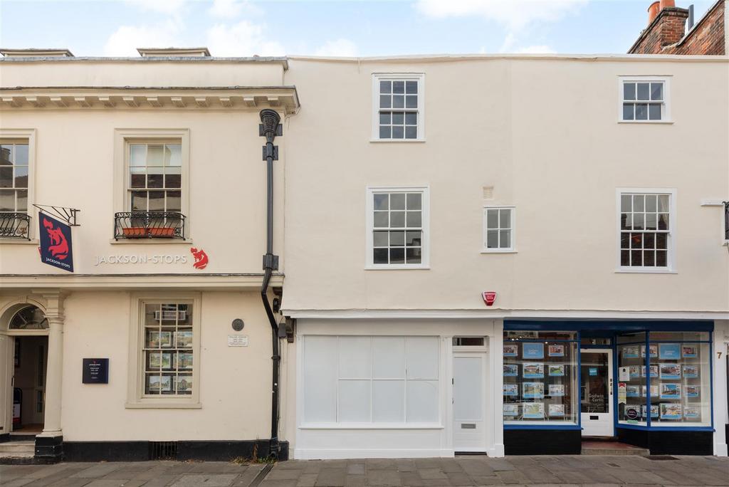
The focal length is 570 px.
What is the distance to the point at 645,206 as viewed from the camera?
1120 centimetres

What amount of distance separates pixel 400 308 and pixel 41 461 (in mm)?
7228

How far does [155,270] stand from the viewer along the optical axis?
1083cm

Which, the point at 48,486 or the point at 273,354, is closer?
the point at 48,486

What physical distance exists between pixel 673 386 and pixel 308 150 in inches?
343

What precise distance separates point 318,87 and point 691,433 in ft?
32.7

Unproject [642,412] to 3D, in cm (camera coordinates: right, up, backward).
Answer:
(561, -341, -1159)

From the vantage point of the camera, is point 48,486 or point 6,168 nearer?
point 48,486

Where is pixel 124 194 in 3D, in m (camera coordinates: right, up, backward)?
(-4.64, 0.96, -11.12)

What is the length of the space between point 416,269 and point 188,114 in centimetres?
535

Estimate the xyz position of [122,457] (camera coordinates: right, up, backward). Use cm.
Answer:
(-456, -404, -1085)

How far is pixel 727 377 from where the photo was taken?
11438 millimetres

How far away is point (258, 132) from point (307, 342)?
418 cm

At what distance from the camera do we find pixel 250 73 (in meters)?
11.3

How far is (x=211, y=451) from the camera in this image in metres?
10.8

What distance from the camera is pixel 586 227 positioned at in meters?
11.0

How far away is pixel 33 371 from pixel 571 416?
11655 millimetres

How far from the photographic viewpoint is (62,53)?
39.6ft

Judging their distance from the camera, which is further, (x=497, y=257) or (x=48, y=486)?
(x=497, y=257)

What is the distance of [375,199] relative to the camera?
11234 millimetres

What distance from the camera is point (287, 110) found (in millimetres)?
11133
